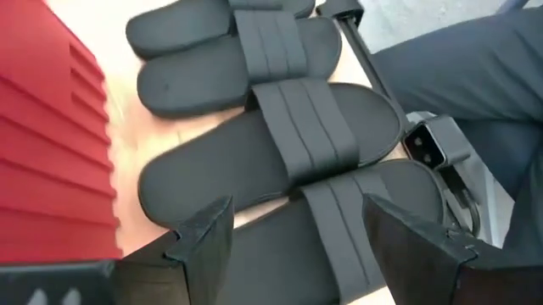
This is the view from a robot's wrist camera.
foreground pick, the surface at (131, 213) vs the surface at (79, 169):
The surface at (79, 169)
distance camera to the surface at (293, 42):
29.6 cm
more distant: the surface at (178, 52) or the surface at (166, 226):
The surface at (178, 52)
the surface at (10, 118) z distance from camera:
18.5 cm
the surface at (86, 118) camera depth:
27.5 cm
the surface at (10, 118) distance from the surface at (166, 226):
14.1 cm
